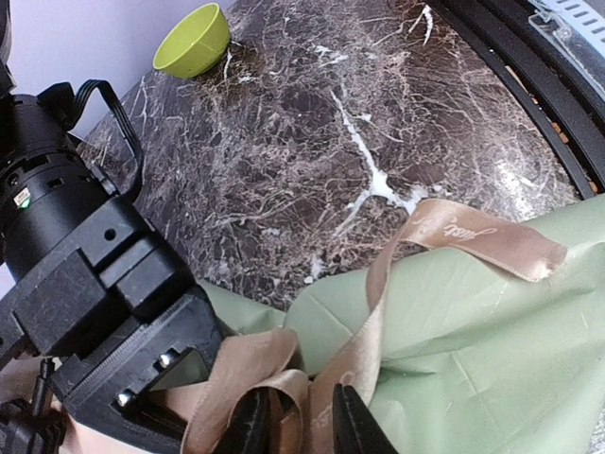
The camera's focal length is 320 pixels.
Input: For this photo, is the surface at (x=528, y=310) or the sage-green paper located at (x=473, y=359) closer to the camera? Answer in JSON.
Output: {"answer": "surface at (x=528, y=310)"}
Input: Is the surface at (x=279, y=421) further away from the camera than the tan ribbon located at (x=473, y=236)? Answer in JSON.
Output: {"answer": false}
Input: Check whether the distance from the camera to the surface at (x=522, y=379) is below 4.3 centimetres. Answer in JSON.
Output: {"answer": false}
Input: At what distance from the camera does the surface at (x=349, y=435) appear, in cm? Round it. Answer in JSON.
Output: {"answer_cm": 6}
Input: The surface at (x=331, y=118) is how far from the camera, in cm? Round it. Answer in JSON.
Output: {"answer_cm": 24}
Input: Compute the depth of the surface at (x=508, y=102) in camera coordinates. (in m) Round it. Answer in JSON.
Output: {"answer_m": 0.17}
